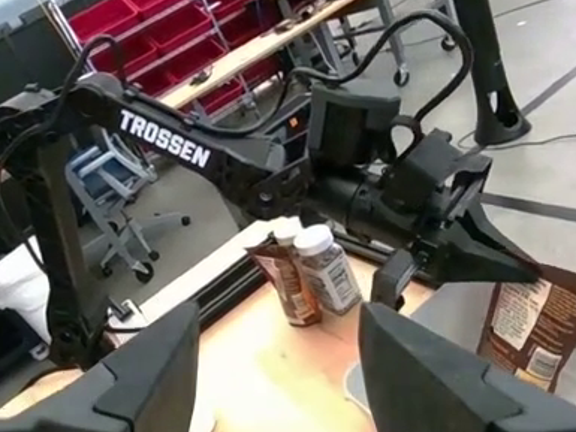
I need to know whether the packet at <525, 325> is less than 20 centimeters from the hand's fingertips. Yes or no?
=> No
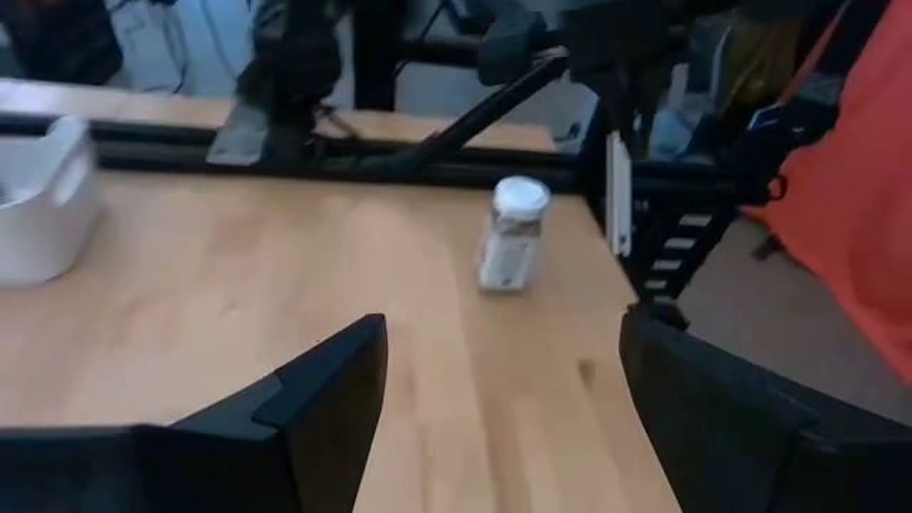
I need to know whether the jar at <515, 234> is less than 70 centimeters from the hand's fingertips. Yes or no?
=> Yes
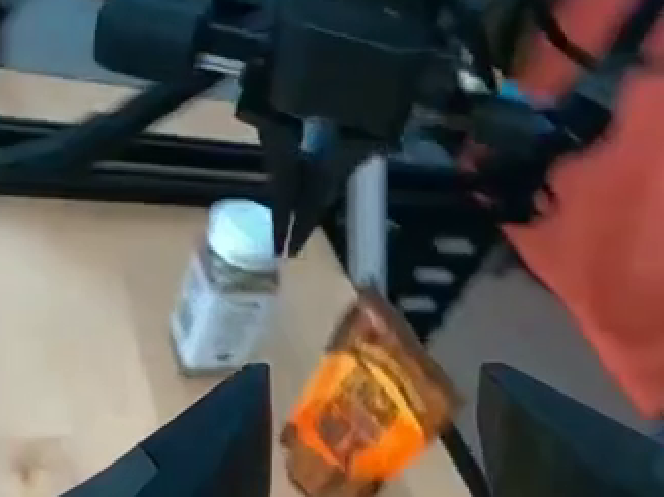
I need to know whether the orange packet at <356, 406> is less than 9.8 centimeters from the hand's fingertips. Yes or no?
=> No
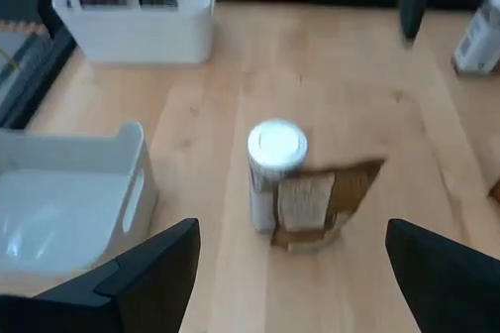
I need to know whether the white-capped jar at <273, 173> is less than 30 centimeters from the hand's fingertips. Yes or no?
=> Yes
